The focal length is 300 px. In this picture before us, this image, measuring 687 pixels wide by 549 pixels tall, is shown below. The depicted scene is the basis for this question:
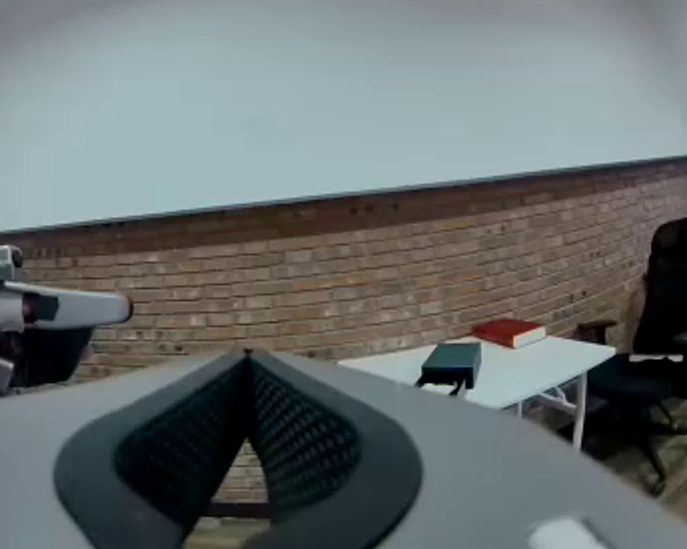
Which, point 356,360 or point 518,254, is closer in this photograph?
point 356,360

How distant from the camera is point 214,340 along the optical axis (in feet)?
3.995

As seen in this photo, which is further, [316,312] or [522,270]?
[522,270]

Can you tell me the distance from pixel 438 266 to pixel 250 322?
851 millimetres

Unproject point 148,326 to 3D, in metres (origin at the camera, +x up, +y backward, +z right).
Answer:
(-0.267, -1.162, -0.832)

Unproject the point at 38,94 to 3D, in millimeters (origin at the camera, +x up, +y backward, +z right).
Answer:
(907, -870, -1581)

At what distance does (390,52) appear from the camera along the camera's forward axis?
122.8 centimetres

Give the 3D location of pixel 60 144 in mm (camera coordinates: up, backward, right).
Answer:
(573, -923, -1318)

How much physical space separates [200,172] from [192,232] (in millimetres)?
284

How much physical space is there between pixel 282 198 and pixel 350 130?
0.413m

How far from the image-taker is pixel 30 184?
896 millimetres

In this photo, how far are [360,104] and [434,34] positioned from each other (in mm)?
639

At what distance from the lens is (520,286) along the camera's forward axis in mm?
1477

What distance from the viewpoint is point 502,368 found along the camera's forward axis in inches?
39.36

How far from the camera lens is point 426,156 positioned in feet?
4.092

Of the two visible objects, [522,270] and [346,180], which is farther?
[522,270]

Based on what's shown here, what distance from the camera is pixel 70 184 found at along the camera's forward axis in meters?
0.947

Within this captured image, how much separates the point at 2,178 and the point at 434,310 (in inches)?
88.32

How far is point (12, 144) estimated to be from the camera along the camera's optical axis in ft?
2.800

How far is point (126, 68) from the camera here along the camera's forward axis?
0.978 meters

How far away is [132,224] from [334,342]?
3.462 ft
